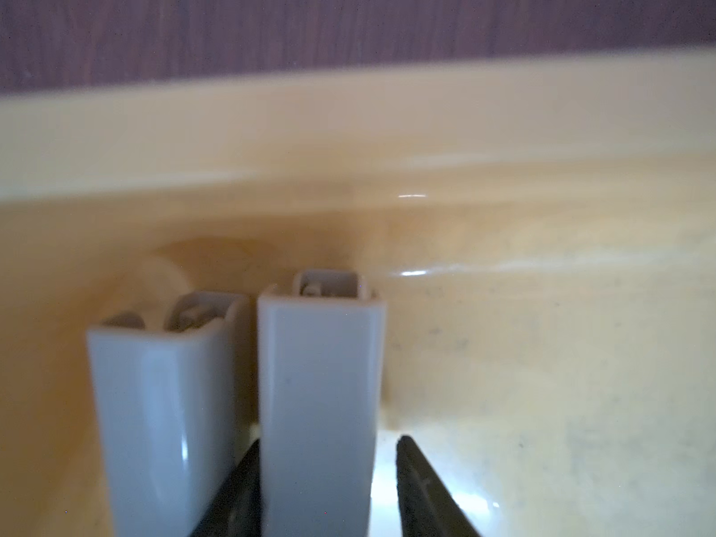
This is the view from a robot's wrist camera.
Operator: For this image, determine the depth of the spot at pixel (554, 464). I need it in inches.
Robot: 4.5 in
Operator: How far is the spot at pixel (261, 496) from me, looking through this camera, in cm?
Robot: 7.5 cm
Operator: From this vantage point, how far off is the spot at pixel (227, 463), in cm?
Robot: 7.2 cm
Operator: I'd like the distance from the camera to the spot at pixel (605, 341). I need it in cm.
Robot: 10.7 cm
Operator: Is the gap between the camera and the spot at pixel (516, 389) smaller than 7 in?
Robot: yes
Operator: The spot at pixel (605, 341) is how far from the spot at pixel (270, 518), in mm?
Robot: 115 mm
